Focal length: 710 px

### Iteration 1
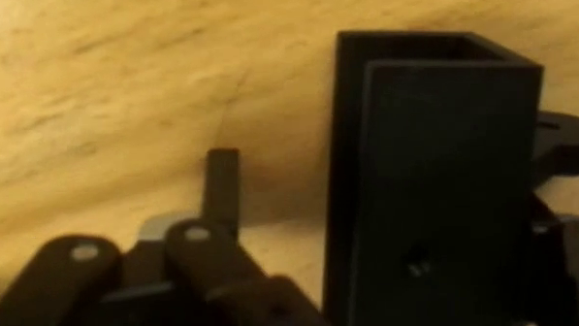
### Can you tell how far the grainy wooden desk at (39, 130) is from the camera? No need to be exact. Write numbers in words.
six inches

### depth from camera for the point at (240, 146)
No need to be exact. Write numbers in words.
six inches


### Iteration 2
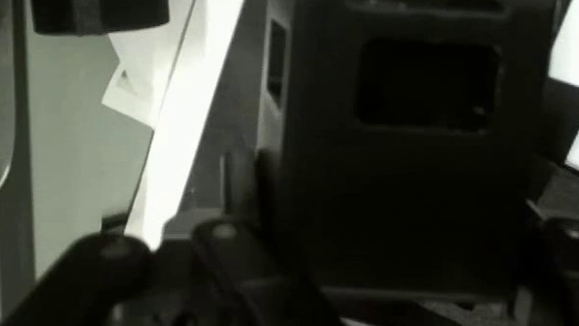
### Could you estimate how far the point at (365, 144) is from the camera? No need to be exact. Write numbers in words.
five inches

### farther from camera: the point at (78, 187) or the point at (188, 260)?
the point at (78, 187)

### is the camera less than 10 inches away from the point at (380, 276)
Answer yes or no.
yes


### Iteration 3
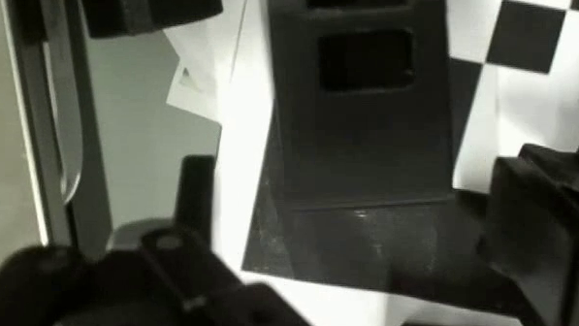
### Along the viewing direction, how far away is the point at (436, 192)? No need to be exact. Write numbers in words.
seven inches

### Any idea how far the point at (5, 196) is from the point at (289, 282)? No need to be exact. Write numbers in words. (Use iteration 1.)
three inches

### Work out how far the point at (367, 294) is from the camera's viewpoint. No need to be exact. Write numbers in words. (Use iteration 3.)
ten inches

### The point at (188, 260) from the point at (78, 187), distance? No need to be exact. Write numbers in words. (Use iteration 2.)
five inches

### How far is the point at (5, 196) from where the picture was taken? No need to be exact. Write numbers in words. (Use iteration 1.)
six inches

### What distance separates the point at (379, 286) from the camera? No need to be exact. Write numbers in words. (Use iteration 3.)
ten inches

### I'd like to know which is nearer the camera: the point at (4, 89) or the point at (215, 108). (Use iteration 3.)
the point at (4, 89)

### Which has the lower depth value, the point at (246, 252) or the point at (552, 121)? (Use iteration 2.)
the point at (246, 252)

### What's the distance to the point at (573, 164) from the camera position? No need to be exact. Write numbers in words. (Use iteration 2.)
ten inches

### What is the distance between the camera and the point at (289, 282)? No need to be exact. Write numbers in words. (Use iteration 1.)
four inches

